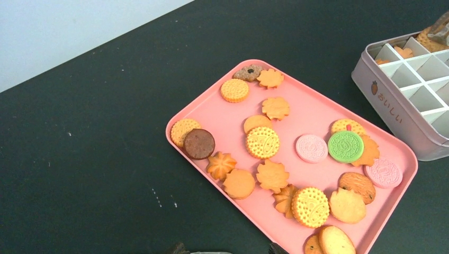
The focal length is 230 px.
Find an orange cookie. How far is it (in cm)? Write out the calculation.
Pixel: (275, 105)
Opposite edges: (262, 108), (289, 108)
Apparent span = 289 - 262 = 27 px
Actual span ~ 4.1 cm
Depth = focal length * actual span / apparent span = 230 * 4.1 / 27 = 34.9 cm
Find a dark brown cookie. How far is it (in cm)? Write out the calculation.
Pixel: (198, 139)
Opposite edges: (183, 144), (215, 144)
Apparent span = 215 - 183 = 32 px
Actual span ~ 4.3 cm
Depth = focal length * actual span / apparent span = 230 * 4.3 / 32 = 30.9 cm
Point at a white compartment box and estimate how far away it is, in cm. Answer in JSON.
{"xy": [403, 84], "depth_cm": 33.6}
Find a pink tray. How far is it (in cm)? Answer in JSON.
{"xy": [315, 111], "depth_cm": 35.9}
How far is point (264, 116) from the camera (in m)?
0.363
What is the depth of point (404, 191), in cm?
27.8
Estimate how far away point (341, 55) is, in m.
0.423
